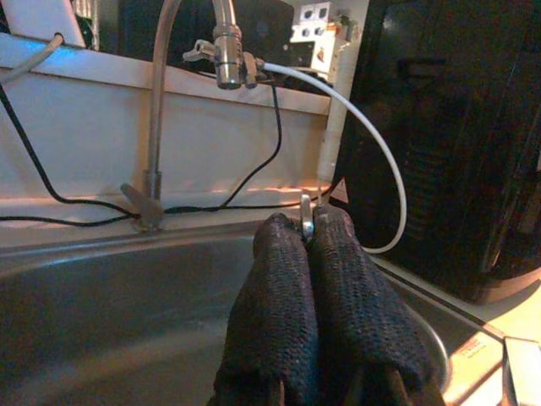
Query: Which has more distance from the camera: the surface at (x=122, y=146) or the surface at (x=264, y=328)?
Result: The surface at (x=122, y=146)
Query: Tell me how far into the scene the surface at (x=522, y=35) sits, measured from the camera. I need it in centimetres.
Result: About 35.9 centimeters
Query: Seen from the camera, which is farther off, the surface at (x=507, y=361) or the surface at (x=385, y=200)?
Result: The surface at (x=385, y=200)
